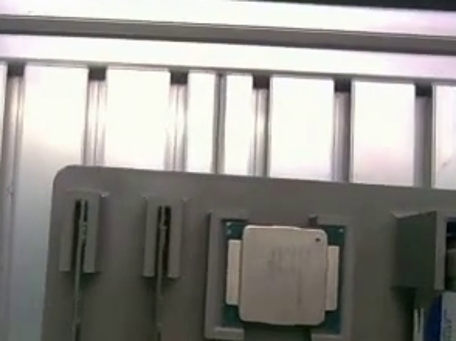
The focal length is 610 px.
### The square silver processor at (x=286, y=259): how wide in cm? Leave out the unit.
3.7

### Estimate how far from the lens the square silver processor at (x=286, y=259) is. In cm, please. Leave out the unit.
26.7

